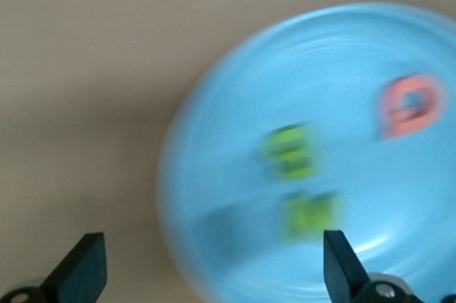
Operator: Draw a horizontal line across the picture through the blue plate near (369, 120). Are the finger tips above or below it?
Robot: Below.
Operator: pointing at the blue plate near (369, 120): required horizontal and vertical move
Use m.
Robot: Right: 0.089 meters, then up: 0.043 meters.
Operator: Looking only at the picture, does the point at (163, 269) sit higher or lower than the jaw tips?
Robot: Lower.
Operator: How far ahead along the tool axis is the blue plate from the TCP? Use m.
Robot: 0.060 meters.
